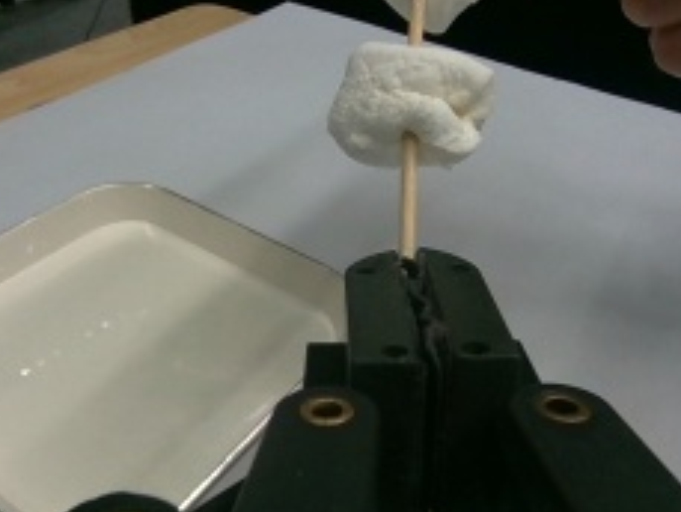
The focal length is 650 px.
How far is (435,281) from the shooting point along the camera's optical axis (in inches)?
3.77

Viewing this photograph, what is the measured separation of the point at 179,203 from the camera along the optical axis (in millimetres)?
307

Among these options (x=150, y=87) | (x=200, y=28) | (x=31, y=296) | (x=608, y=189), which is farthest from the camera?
(x=200, y=28)

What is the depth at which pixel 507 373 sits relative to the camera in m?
0.076

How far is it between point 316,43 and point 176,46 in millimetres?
117

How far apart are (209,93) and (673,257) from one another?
0.986ft

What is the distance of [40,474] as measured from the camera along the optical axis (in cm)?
20.9

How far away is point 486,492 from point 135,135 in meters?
0.353

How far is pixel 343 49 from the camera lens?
0.516 metres

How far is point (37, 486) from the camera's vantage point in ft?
0.674

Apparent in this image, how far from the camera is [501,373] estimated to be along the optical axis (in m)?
0.076

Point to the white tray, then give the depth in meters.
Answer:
(84,331), 0.260 meters

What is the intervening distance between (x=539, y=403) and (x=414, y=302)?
0.089 feet

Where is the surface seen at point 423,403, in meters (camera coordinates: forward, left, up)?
(0.077, -0.010, -0.018)

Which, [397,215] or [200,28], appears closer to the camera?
[397,215]

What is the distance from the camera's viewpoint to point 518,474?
0.223ft

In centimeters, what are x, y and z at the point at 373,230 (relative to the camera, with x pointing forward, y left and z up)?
(33.2, -1.7, 1.3)

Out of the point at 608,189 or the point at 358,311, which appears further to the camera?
the point at 608,189
